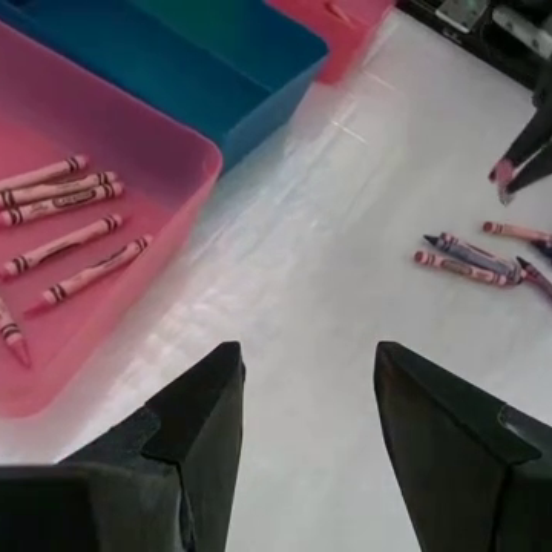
[request] How far from the tips of my gripper is the red crayon at (11, 335)?
[reply] That's about 20.6 centimetres.
